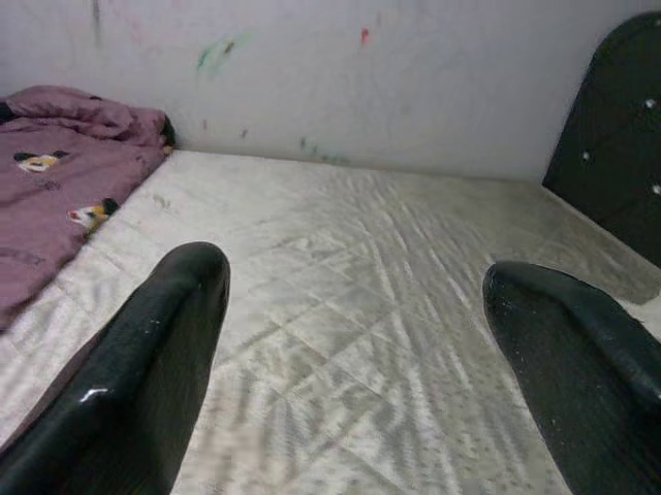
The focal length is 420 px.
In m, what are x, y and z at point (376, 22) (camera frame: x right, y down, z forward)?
(0.119, -0.630, 1.173)

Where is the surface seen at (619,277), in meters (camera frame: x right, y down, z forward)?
(0.649, 0.073, 0.949)

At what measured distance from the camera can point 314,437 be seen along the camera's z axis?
1.644 ft

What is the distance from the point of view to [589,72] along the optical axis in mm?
1262

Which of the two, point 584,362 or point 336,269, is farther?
point 336,269

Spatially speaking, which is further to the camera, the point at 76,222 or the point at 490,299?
the point at 76,222

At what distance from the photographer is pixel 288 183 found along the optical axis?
1154mm

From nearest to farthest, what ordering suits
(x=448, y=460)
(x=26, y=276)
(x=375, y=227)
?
(x=448, y=460), (x=26, y=276), (x=375, y=227)

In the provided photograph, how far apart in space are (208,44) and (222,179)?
0.394m

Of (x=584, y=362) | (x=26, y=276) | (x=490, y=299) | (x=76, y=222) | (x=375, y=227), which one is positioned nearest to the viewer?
(x=584, y=362)

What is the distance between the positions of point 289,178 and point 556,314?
3.739 ft

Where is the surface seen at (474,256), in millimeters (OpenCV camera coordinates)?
(315, 23, 941)

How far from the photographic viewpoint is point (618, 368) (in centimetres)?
6.2

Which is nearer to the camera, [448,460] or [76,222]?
[448,460]

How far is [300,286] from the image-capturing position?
2.491 ft

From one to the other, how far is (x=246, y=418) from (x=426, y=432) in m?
0.226

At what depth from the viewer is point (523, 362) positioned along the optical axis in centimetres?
8.8

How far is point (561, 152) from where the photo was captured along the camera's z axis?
135.3 centimetres

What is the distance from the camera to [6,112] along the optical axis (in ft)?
3.701

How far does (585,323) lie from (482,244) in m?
0.972

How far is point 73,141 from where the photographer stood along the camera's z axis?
1.109m

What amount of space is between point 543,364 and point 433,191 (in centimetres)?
120.5
